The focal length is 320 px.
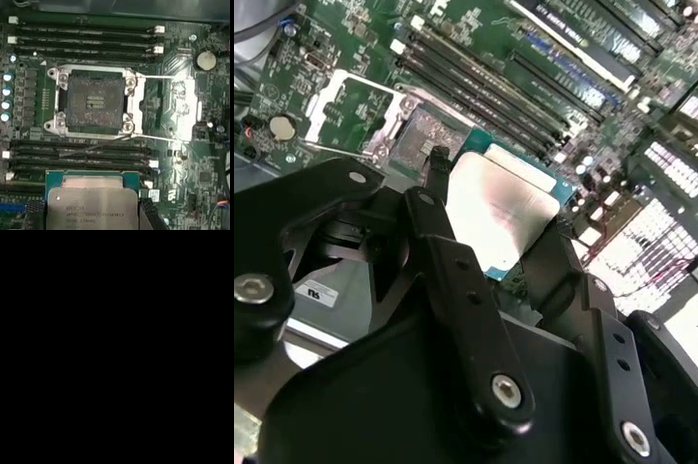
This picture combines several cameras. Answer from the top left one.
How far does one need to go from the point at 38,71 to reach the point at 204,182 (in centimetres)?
21.1

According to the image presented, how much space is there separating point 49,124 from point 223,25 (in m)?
0.21

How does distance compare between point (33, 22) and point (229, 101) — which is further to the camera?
point (229, 101)

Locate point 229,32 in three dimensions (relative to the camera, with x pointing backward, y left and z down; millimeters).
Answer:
(-348, -121, -88)

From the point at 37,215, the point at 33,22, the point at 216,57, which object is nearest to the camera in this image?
the point at 37,215

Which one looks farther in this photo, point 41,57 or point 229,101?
point 229,101

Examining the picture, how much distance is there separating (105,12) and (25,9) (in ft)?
0.26

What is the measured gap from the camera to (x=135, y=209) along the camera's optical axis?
6.07 inches

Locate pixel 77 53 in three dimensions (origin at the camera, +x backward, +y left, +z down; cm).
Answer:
(-32.4, 3.9, -6.3)

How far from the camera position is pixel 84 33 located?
1.061 ft

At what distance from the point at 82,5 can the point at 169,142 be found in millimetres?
168

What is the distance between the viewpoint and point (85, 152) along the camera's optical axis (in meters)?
0.34

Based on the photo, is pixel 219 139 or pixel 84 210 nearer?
pixel 84 210

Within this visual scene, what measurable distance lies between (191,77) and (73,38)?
0.13 metres

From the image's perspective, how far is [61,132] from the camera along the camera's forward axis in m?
0.33

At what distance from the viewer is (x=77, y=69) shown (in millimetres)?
325

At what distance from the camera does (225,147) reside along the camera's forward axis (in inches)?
13.46

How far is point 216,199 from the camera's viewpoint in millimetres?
361

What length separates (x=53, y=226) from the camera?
0.495ft

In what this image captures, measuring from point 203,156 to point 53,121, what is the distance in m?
0.16

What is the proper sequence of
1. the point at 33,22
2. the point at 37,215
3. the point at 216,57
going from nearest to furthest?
the point at 37,215
the point at 33,22
the point at 216,57

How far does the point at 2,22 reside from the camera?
0.31 metres

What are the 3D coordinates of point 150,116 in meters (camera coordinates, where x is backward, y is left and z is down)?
(-0.342, -0.036, 0.001)
